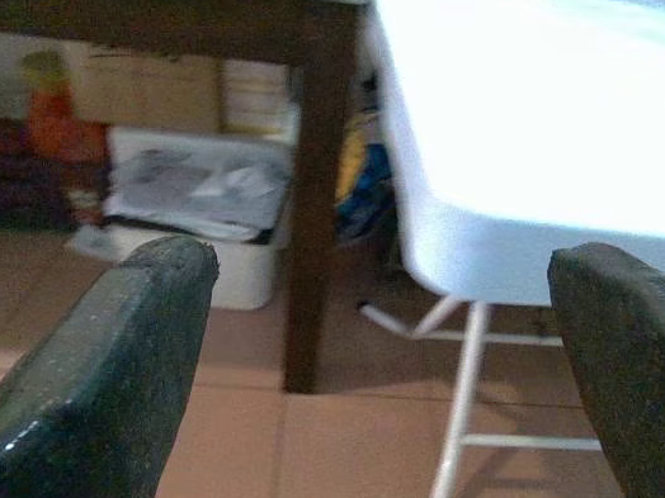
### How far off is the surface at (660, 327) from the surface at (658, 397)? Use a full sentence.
Measured point to point, the surface at (658, 397) and the surface at (660, 327) are 0.9 cm apart.

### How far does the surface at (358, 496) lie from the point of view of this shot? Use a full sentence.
The camera sees the surface at (358, 496) at a depth of 82.2 cm.

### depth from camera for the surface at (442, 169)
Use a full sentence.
Measured from the camera, the surface at (442, 169) is 20.0 cm away.

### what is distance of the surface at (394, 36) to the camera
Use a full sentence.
In this image, the depth of the surface at (394, 36) is roughly 36.1 cm.

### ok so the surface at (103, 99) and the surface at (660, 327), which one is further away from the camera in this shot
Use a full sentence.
Between the surface at (103, 99) and the surface at (660, 327), the more distant from the lens is the surface at (103, 99).

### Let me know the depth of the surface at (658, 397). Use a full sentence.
From where the picture was taken, the surface at (658, 397) is about 6.6 cm away.

